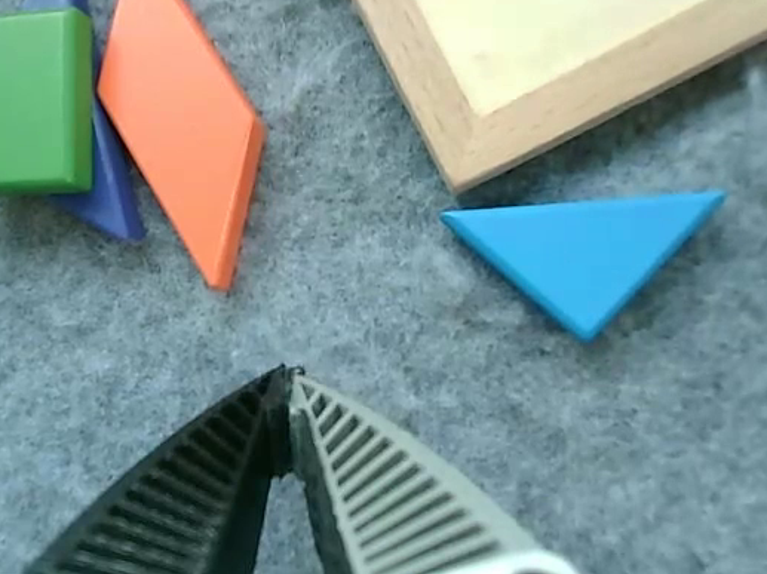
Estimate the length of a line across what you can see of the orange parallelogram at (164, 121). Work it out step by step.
True span ≈ 2.5 cm
Edges: (125, 145), (233, 80)
Span in pixels = sqrt((233 - 125)^2 + (145 - 80)^2) = 126 px
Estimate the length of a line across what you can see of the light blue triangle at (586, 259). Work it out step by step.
True span ≈ 2.3 cm
Edges: (582, 201), (592, 337)
Span in pixels = sqrt((592 - 582)^2 + (337 - 201)^2) = 136 px
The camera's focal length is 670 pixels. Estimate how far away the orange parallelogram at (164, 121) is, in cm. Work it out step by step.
Depth = focal length * true span / span in pixels = 670 * 2.5 / 126 = 13.3 cm
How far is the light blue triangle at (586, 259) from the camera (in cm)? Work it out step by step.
Depth = focal length * true span / span in pixels = 670 * 2.3 / 136 = 11.3 cm
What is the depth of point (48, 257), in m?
0.142
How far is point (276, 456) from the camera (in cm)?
11.5
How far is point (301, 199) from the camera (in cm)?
13.2
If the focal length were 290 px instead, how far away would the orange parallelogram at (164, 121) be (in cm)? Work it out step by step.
Depth = focal length * true span / span in pixels = 290 * 2.5 / 126 = 5.8 cm
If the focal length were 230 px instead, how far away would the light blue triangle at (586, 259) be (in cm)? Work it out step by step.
Depth = focal length * true span / span in pixels = 230 * 2.3 / 136 = 3.9 cm
